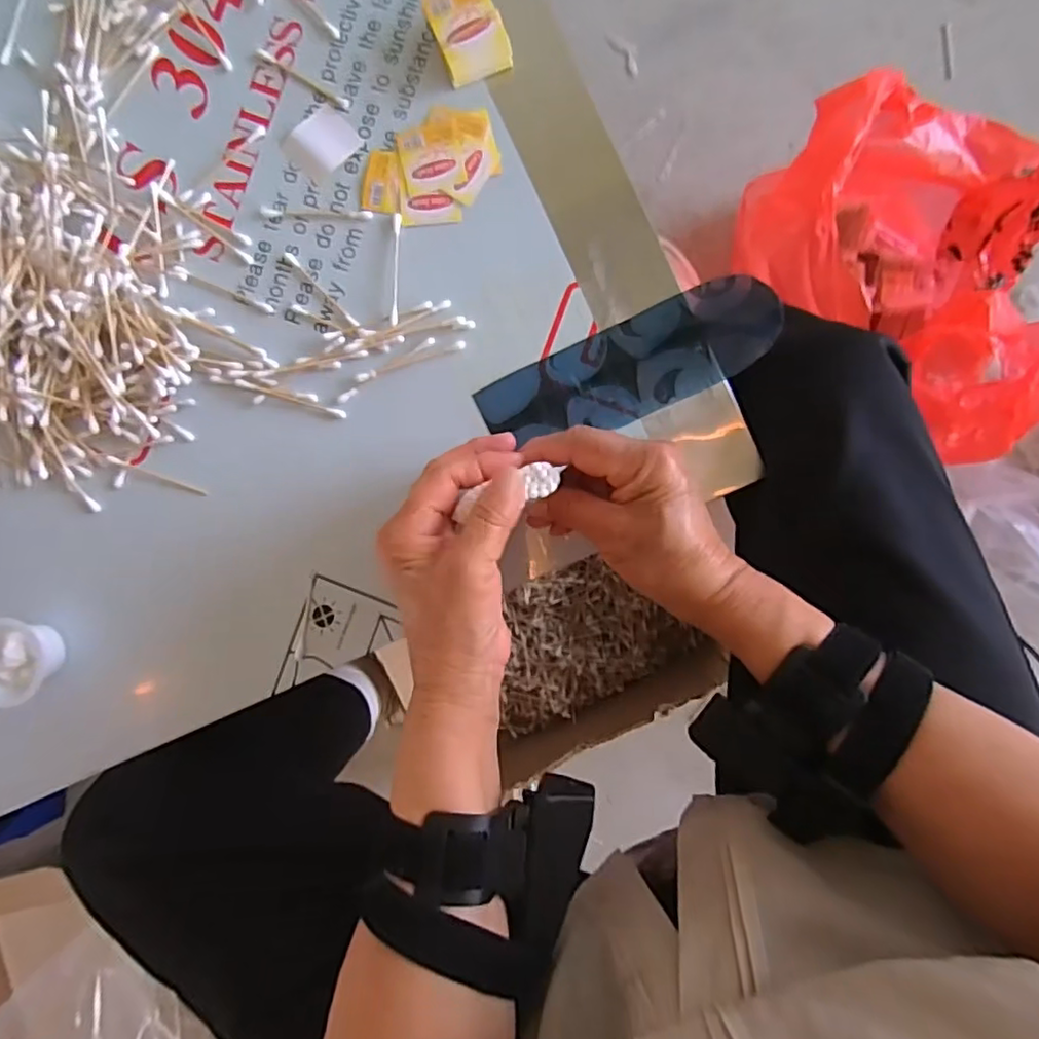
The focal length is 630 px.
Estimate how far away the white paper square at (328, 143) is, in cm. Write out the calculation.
Opposite edges: (294, 165), (346, 120)
True span ~ 4.5 cm
Apparent span = sqrt((346 - 294)**2 + (165 - 120)**2) = 69 px
Distance = focal length * true span / apparent span = 630 * 4.5 / 69 = 41.1 cm
